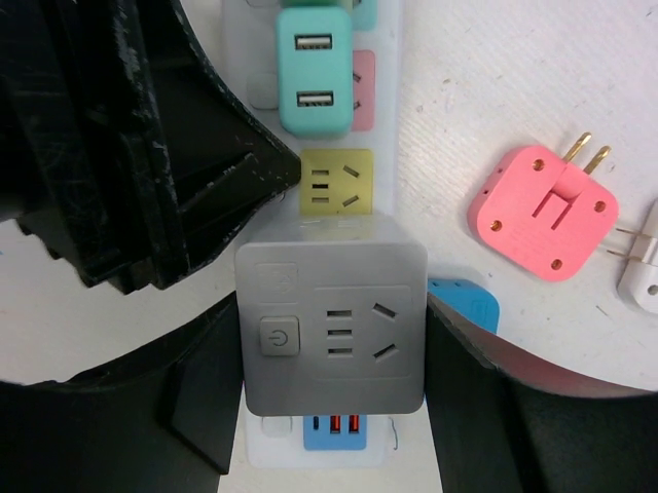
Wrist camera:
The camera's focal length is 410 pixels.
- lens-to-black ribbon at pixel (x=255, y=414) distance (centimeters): not in frame
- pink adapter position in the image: (x=543, y=211)
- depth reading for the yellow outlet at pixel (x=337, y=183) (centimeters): 18.4
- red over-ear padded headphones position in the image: no red over-ear padded headphones in this image
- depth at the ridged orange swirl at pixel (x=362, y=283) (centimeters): ridged orange swirl not found
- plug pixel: (x=329, y=334)
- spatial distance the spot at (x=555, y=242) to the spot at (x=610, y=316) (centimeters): 6.9
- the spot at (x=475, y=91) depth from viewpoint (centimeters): 20.5
